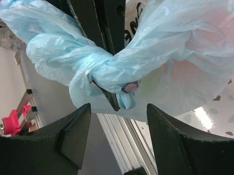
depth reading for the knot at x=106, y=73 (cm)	10.5
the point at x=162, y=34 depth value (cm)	10.2
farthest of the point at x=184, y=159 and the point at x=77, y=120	point at x=77, y=120
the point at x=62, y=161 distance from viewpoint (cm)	7.6
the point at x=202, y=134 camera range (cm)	6.8
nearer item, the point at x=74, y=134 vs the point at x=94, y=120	point at x=74, y=134
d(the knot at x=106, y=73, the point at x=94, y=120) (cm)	38.1
